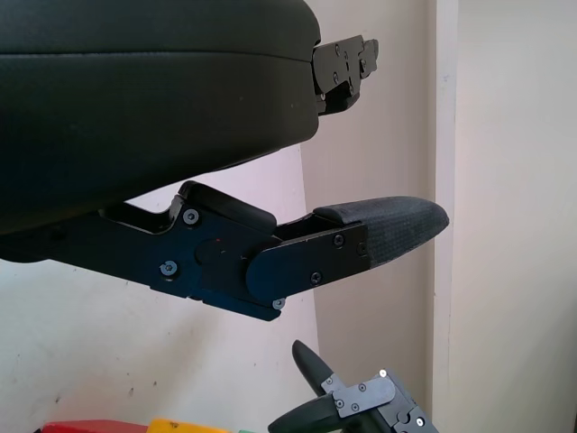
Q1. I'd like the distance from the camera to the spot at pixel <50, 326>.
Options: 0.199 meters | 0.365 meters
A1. 0.199 meters

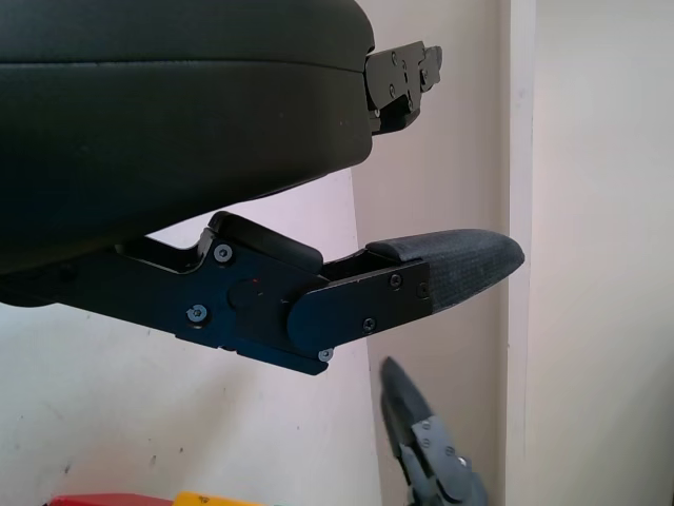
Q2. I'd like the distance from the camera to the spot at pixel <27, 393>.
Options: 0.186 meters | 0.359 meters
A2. 0.186 meters

